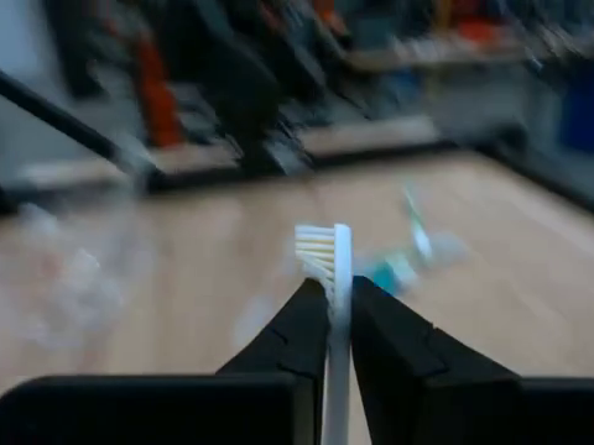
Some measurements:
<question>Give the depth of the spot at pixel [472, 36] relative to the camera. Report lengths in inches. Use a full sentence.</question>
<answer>The distance between the lens and the spot at pixel [472, 36] is 97.5 inches.</answer>
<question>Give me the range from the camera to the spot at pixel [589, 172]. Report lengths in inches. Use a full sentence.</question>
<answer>The spot at pixel [589, 172] is at a depth of 102.1 inches.</answer>
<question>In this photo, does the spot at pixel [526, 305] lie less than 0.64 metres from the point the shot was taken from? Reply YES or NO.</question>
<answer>YES</answer>
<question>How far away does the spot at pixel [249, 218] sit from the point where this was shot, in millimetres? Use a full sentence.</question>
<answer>The estimated depth of the spot at pixel [249, 218] from the camera is 506 millimetres.</answer>
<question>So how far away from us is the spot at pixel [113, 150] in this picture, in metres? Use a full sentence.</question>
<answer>The z-distance from the camera to the spot at pixel [113, 150] is 0.522 metres.</answer>
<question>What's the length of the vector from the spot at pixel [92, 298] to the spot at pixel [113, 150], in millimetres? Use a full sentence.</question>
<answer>The 3D distance between the spot at pixel [92, 298] and the spot at pixel [113, 150] comes to 225 millimetres.</answer>
